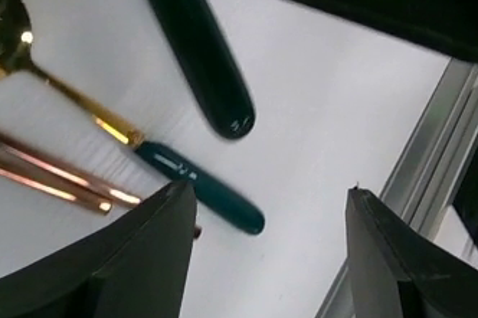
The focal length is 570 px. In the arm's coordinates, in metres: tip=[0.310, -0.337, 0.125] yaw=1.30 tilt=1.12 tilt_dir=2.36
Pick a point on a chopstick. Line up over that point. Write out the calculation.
Chopstick: pixel (59, 187)
Spot straight below the gripper: (80, 178)
Gap right in the picture ≈ -0.008 m
Gap up in the picture ≈ -0.003 m
Picture right, in the arm's axes = (cos(yaw), sin(yaw)) = (cos(1.30), sin(1.30)) = (0.267, 0.964)
Picture up, in the arm's axes = (-sin(yaw), cos(yaw)) = (-0.964, 0.267)
Move = gap right · picture right + gap up · picture up = -0.008 · (0.267, 0.964) + (-0.003) · (-0.964, 0.267) = (0.001, -0.009) m
Target = tip + move = (0.310, -0.337) + (0.001, -0.009) = (0.311, -0.346) m
Distance to move = √(0.001² + (-0.009)²) = 0.009 m
Lined up before the move (within 0.02 m)? 0.009 < 0.02, so yes
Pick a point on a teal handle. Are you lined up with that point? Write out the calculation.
Teal handle: pixel (212, 193)
Spot straight below the gripper: (80, 178)
Gap right in the picture ≈ 0.063 m
Gap up in the picture ≈ -0.009 m
Picture right, in the arm's axes = (cos(yaw), sin(yaw)) = (cos(1.30), sin(1.30)) = (0.267, 0.964)
Picture up, in the arm's axes = (-sin(yaw), cos(yaw)) = (-0.964, 0.267)
Move = gap right · picture right + gap up · picture up = 0.063 · (0.267, 0.964) + (-0.009) · (-0.964, 0.267) = (0.025, 0.058) m
Target = tip + move = (0.310, -0.337) + (0.025, 0.058) = (0.335, -0.279) m
Distance to move = √(0.025² + 0.058²) = 0.063 m
Lined up (within 0.02 m)? 0.063 ≥ 0.02, so no
